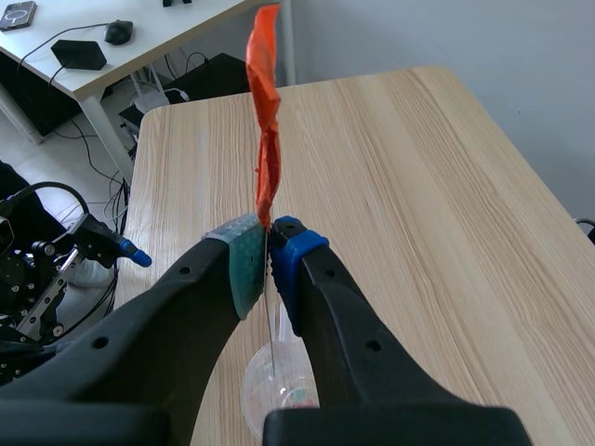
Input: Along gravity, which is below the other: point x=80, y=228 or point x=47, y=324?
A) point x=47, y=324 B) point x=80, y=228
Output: A)
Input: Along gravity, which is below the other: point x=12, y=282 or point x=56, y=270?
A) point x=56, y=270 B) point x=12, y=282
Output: A)
